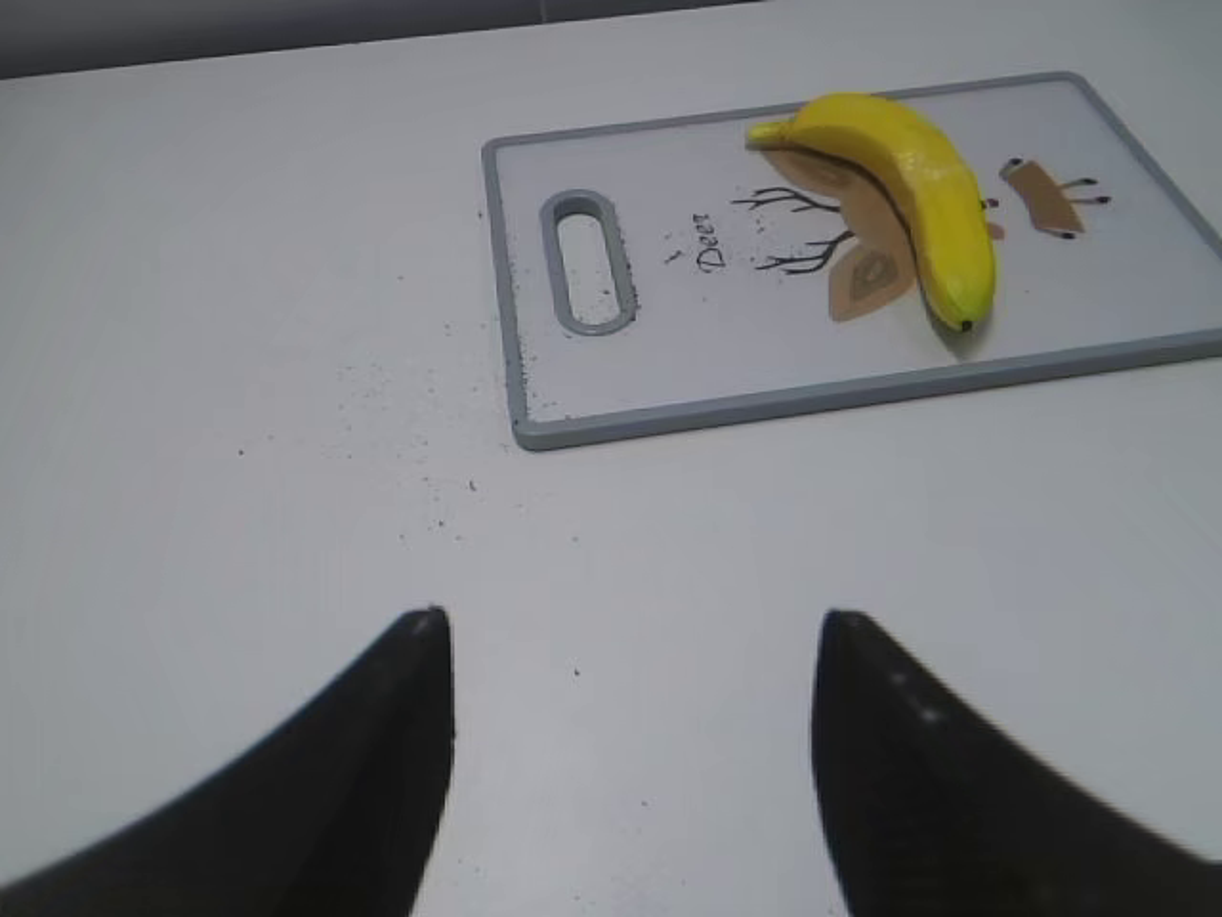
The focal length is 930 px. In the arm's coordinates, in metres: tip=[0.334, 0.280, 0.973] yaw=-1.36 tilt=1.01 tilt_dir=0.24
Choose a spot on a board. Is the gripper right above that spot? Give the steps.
Board: pixel (629, 392)
Spot straight below the gripper: below the image
Gap right in the image ≈ -0.007 m
Gap up in the image ≈ 0.233 m
Image right, in the arm's axes = (cos(yaw), sin(yaw)) = (cos(-1.36), sin(-1.36)) = (0.209, -0.978)
Image up, in the arm's axes = (-sin(yaw), cos(yaw)) = (0.978, 0.209)
Move = gap right × image right + gap up × image up = -0.007 × (0.209, -0.978) + 0.233 × (0.978, 0.209) = (0.226, 0.056) m
New position = tip + move = (0.334, 0.280) + (0.226, 0.056) = (0.560, 0.336) m
Length of the move = √(0.226² + 0.056²) = 0.233 m
Lined up (within 0.02 m)? 0.233 ≥ 0.02, so no
